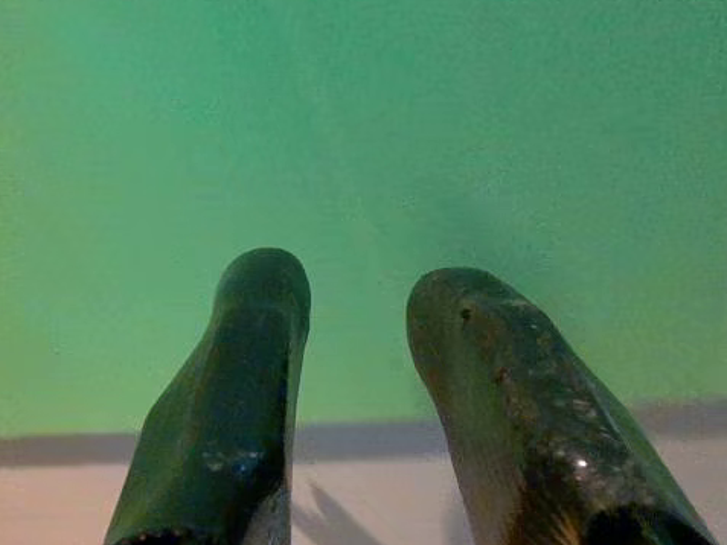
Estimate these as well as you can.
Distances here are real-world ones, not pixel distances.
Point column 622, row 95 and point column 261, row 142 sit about 94 mm from each other.
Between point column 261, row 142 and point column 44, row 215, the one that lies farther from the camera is point column 44, row 215.
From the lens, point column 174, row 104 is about 170 mm away.
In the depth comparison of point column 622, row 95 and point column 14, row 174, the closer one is point column 622, row 95.
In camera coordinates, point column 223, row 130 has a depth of 173 mm.
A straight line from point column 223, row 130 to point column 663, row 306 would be 138 mm long.
